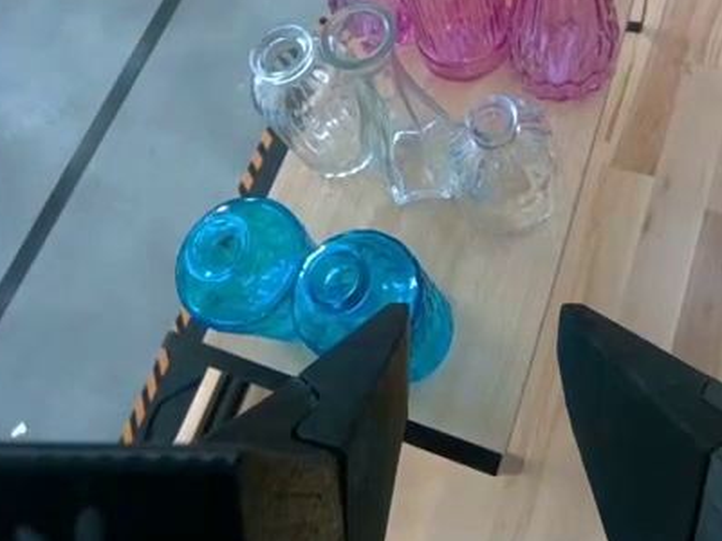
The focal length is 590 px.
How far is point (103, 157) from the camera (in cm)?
174.6
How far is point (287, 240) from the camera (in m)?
0.288
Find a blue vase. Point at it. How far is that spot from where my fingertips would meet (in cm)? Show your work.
Where the fingertips would meet: pixel (493, 330), depth: about 11.0 cm
Blue vase: pixel (248, 244), depth: about 27.7 cm
Forward = object depth - fingertip depth = 27.7 - 11.0 = 16.7 cm
Right of the fingertips: about -10.1 cm
Down from the fingertips: about -1.2 cm
Distance = sqrt(forward^2 + right^2 + down^2) = sqrt(16.7^2 + (-10.1)^2 + (-1.2)^2) = 19.6 cm
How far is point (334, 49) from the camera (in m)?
0.264
